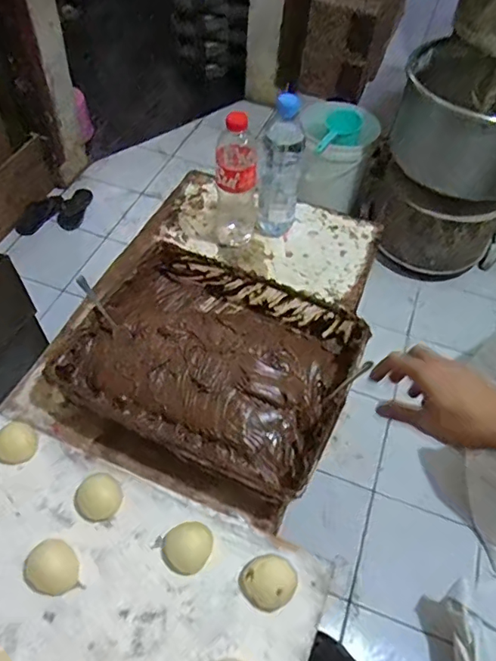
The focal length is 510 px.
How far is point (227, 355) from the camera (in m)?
0.649
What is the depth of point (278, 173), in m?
0.791
